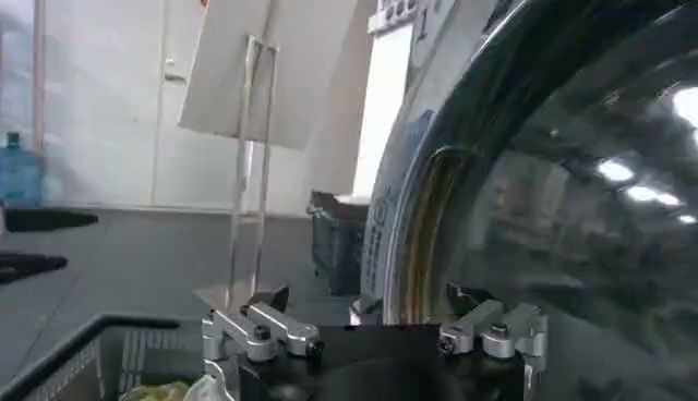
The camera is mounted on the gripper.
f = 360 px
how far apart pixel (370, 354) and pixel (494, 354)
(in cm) 4.3cm.
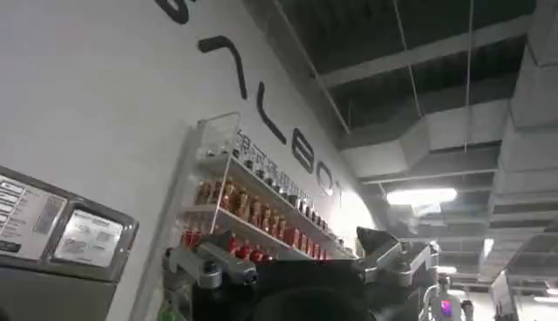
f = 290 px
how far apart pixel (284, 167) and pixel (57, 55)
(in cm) 214.8cm.
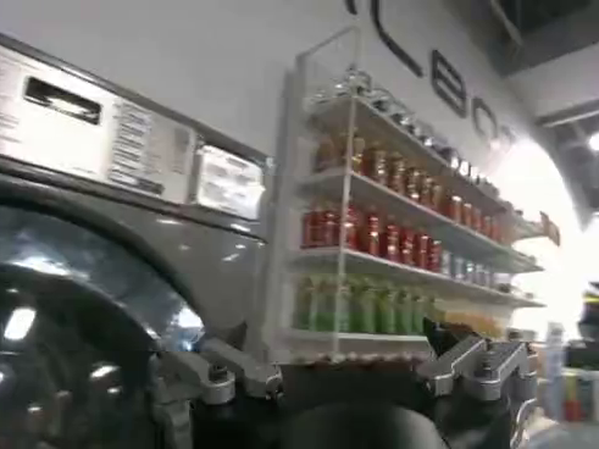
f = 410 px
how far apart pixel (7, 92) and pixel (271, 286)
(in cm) 136.1cm.
